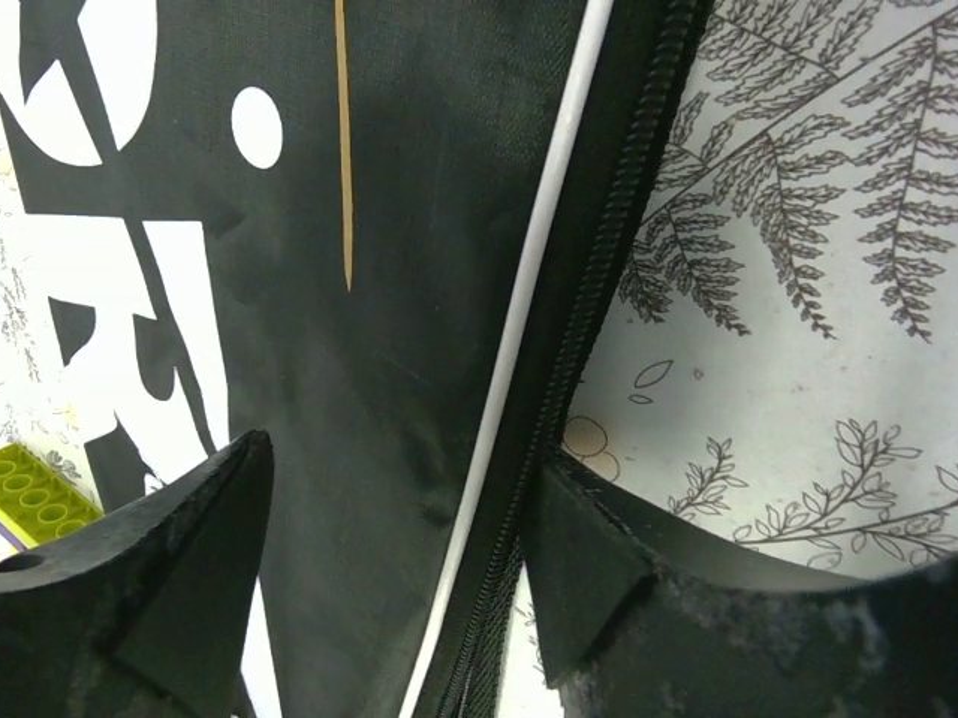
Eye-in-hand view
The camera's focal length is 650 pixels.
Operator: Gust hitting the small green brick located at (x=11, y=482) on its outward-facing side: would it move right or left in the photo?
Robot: Right.
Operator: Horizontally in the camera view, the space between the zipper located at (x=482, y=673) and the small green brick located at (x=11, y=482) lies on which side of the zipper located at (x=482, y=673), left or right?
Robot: Left.
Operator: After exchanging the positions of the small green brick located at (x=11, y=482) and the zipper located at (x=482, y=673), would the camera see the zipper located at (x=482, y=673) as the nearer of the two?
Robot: No.
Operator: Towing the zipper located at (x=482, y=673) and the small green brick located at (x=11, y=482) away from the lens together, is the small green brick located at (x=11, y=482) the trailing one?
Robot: No.
